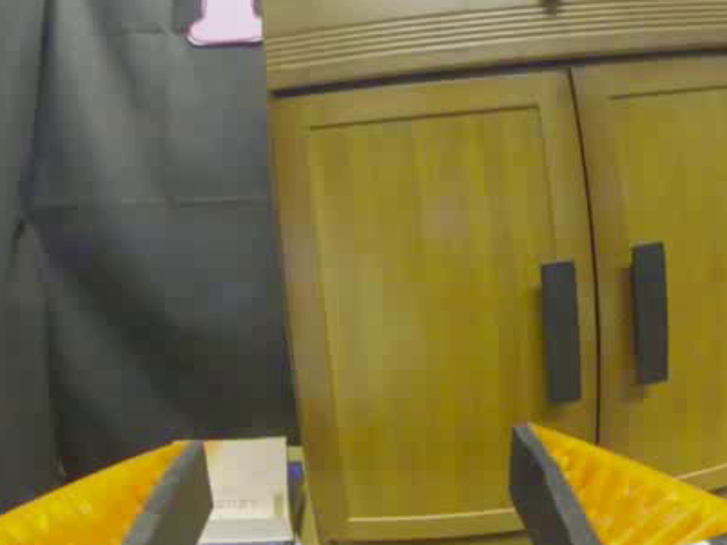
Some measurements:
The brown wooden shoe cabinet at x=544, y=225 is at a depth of 19.5 inches.
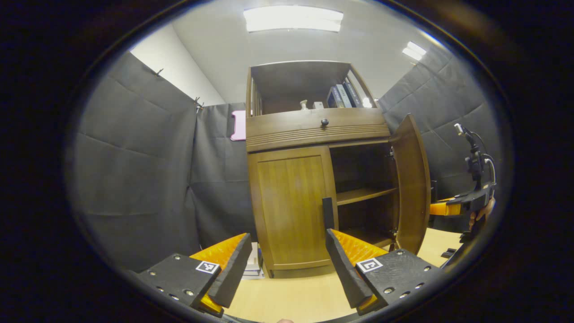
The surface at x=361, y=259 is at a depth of 2.7 inches.
